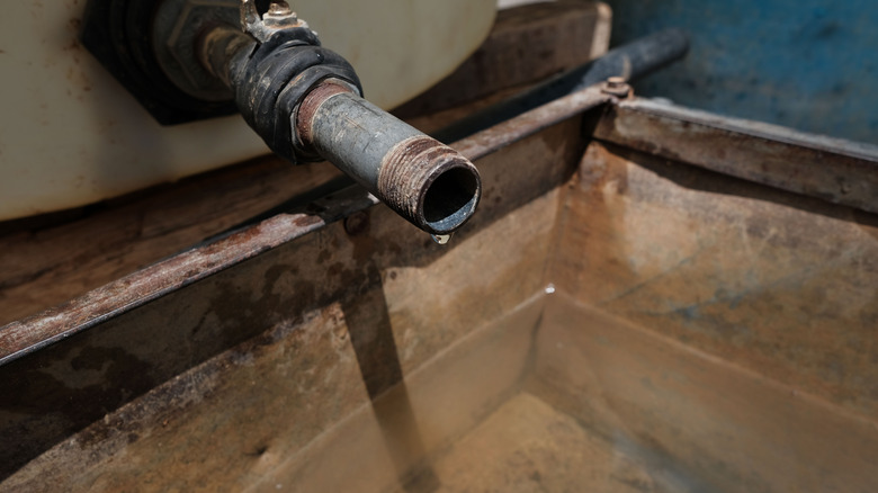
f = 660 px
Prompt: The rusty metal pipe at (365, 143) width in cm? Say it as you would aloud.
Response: Three centimetres.

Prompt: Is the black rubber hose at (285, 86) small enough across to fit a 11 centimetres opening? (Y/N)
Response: Y.

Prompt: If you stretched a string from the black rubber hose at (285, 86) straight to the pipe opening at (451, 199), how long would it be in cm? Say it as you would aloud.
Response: Ten centimetres.

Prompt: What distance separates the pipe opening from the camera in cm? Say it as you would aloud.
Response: Twenty-nine centimetres.

